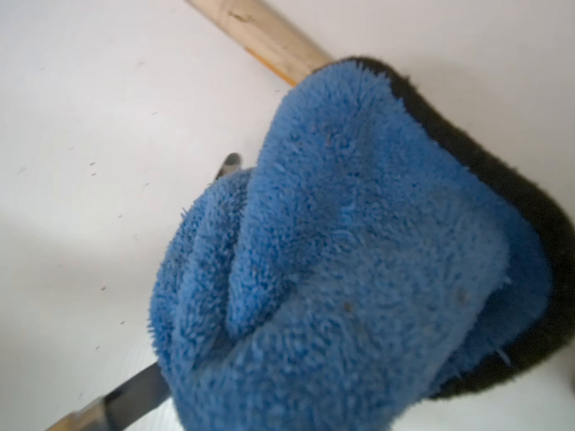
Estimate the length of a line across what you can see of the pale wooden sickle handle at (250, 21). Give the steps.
Actual size ≈ 3.1 cm
Edge pixels: (236, 40), (265, 4)
Apparent size = √((265 - 236)² + (40 - 4)²) = 46 px
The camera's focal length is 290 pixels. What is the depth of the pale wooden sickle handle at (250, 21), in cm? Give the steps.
Distance from the camera = focal length × actual size / apparent size = 290 × 3.1 / 46 = 19.5 cm
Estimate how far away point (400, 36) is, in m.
0.19
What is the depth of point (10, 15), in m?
0.21
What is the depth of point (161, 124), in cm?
19.4
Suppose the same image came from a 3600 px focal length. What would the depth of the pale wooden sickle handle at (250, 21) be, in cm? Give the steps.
Distance from the camera = focal length × actual size / apparent size = 3600 × 3.1 / 46 = 242.6 cm
